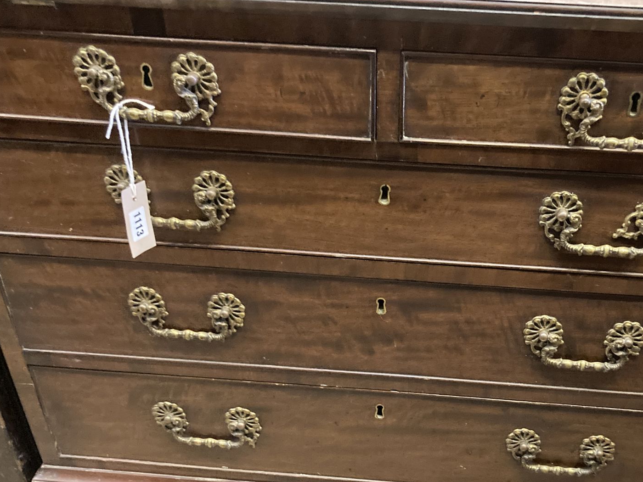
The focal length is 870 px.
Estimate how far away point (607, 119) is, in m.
0.805
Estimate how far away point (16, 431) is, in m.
1.071
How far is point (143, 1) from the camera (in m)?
0.775
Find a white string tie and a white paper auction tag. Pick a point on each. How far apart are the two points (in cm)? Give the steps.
White string tie: pixel (124, 135), depth: about 83.7 cm
White paper auction tag: pixel (137, 218), depth: about 86.2 cm
Gap in the image plane: about 7.7 cm
Depth gap = 86.2 - 83.7 = 2.5 cm
Distance = sqrt(gap in the image plane^2 + depth gap^2) = sqrt(7.7^2 + 2.5^2) = 8.1 cm
